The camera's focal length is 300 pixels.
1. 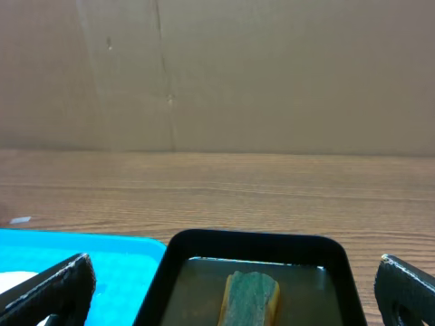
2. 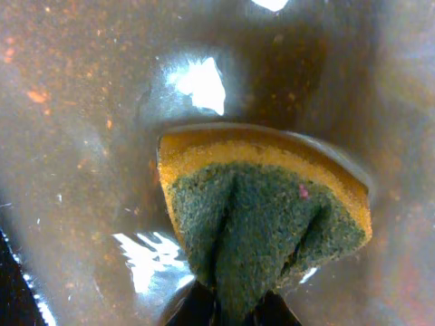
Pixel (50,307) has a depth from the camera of 10 cm.
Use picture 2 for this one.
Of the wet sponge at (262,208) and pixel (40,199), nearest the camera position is the wet sponge at (262,208).
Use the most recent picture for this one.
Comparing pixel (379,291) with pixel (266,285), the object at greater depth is pixel (379,291).
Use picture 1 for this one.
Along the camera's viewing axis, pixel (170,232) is 40 cm out.
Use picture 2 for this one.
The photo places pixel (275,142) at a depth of 7 cm.
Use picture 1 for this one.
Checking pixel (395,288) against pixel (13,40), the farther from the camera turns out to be pixel (13,40).
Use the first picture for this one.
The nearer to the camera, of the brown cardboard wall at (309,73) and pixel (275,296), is pixel (275,296).
